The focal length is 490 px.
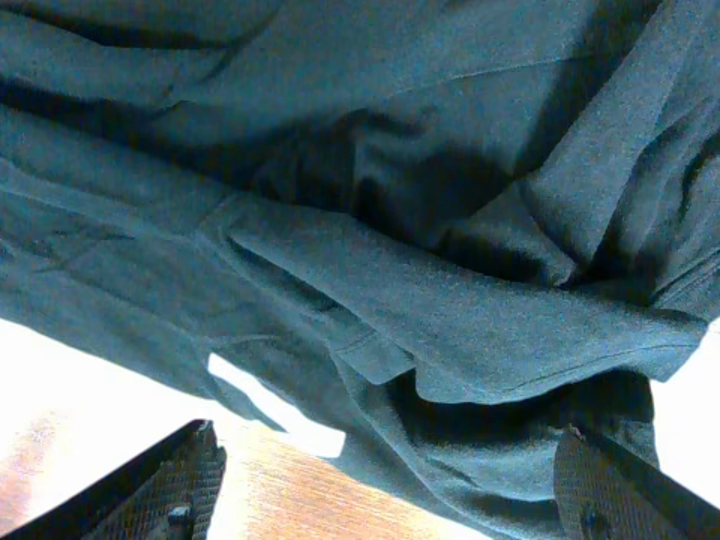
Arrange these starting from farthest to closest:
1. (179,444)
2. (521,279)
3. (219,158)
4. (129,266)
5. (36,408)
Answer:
1. (36,408)
2. (129,266)
3. (219,158)
4. (521,279)
5. (179,444)

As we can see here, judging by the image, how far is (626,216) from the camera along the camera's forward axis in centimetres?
19.2

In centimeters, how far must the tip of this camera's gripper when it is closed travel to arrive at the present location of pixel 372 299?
8.4

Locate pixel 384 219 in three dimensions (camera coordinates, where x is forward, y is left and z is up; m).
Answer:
(0.194, -0.010, 0.020)

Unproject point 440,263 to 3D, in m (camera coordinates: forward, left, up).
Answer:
(0.171, -0.029, 0.002)

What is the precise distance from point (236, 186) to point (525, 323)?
0.139 meters

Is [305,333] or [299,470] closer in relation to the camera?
[305,333]

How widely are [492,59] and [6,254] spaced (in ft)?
0.890

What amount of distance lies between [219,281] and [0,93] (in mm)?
146

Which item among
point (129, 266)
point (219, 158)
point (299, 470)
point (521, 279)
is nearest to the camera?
point (521, 279)

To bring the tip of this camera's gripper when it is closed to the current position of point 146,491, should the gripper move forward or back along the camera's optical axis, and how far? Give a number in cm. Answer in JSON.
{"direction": "back", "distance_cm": 2.6}

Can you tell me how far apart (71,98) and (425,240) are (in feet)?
0.624

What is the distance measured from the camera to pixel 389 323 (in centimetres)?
17.5

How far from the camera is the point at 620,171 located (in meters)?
0.163

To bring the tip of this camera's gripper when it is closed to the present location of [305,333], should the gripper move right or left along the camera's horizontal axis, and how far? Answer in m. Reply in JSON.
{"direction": "left", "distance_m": 0.032}

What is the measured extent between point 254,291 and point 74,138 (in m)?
0.111

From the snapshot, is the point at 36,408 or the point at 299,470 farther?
the point at 36,408

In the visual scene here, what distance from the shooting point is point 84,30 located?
237 millimetres

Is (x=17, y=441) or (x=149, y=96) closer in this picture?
(x=149, y=96)

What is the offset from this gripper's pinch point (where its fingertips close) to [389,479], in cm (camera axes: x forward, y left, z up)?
(14.4, -0.9, -6.8)

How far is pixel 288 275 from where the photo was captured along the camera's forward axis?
0.656ft

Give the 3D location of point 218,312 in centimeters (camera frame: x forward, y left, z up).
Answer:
(25.2, 7.2, -2.2)

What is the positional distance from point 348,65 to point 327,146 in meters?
0.035

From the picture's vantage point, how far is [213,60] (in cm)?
22.1

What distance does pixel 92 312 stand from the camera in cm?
27.3

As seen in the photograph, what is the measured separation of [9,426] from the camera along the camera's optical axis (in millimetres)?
335

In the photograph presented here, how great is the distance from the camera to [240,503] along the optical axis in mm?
302
